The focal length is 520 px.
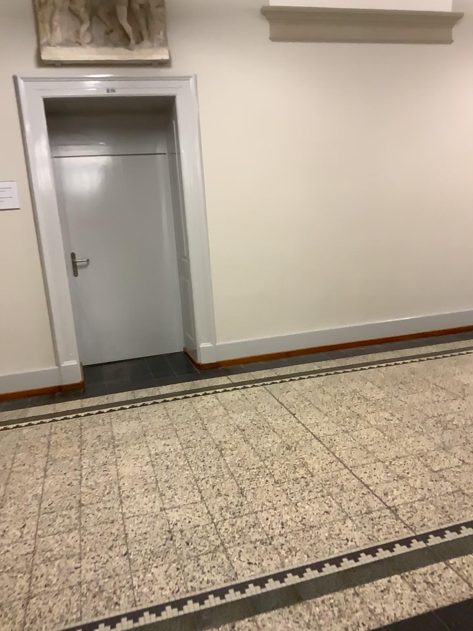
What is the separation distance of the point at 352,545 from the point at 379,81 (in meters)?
4.09

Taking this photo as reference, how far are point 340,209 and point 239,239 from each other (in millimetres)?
1014

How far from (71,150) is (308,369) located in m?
2.89

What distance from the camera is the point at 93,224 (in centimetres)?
491

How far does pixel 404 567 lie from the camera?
6.81 ft

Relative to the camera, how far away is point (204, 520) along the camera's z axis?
2473 millimetres

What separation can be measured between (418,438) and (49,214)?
10.3ft

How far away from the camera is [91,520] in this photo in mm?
2527

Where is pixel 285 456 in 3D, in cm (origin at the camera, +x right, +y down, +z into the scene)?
(29, 86, 304)

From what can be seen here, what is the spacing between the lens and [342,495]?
2.59 m

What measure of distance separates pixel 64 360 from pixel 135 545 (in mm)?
2376

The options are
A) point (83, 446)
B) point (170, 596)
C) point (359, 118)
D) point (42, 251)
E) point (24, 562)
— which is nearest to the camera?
point (170, 596)

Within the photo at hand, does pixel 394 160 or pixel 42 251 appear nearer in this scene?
pixel 42 251

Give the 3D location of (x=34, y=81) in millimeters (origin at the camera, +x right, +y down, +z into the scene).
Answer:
(-1522, -1720, 3961)

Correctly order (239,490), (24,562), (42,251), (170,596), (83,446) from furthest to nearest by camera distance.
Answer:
1. (42,251)
2. (83,446)
3. (239,490)
4. (24,562)
5. (170,596)

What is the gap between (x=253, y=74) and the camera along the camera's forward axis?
4.47 meters

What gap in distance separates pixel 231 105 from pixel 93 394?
2.68 meters

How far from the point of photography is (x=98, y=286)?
497cm

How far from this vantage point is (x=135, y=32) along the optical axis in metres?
4.13

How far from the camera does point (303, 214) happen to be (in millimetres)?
4809

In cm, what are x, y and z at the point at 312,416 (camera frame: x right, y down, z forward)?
(53, 73, 356)

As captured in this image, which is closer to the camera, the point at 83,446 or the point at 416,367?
the point at 83,446
